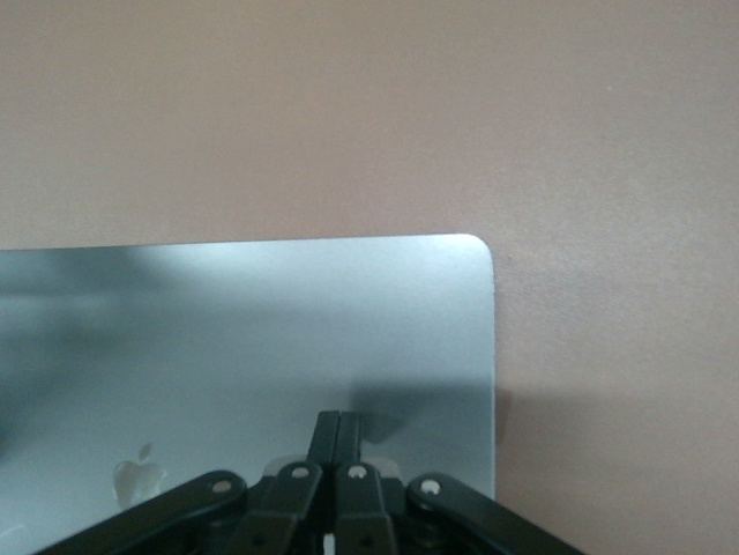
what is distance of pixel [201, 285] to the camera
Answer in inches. 8.7 in
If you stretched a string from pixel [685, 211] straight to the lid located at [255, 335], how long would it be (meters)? 0.193 m
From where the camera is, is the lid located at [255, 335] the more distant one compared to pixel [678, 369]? yes
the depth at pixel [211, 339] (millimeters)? 216 mm
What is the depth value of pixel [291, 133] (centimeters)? 23.3 cm
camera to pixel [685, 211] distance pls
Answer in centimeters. 18.0 cm
